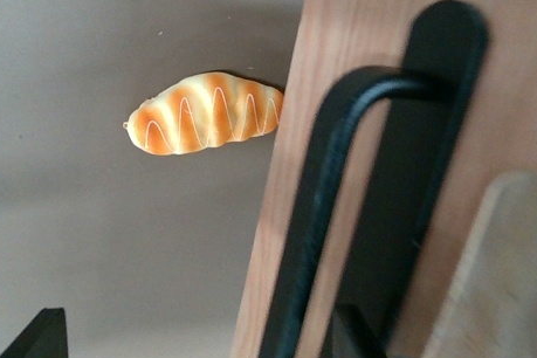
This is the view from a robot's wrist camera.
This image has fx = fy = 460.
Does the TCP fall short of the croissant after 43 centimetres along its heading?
no
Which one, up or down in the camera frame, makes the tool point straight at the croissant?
up
